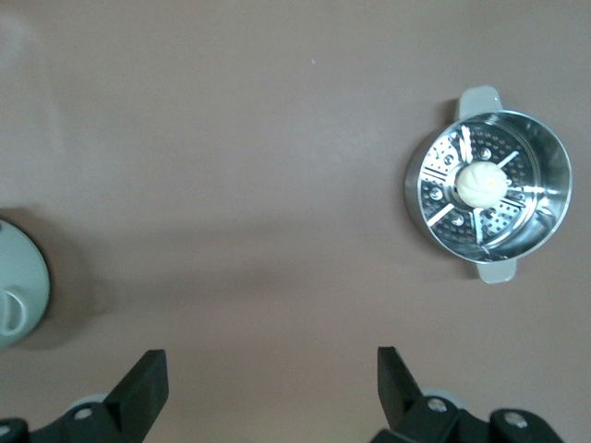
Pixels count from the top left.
Question: what is distance of the spot at pixel (24, 75) to the camera
Use centimeters.
Answer: around 60.9 cm

Question: what is distance of the spot at pixel (380, 257) to the camera
Use centimeters.
Answer: around 64.0 cm

Question: what is distance of the spot at pixel (52, 249) to the camera
Use centimeters.
Answer: around 64.8 cm

Question: what is distance of the spot at pixel (342, 300) to the camera
Use centimeters.
Answer: around 65.1 cm

Question: what is distance of the spot at pixel (549, 77) to the camera
Use centimeters.
Answer: around 59.5 cm

Question: what is distance of the spot at pixel (174, 373) to the camera
Use centimeters.
Answer: around 67.4 cm

Question: Camera distance of the spot at pixel (129, 97) (centimeters)?
Answer: around 61.2 cm

Question: The spot at pixel (380, 257) is how far from the spot at pixel (24, 75) (centimeters)?
Answer: around 69.6 cm

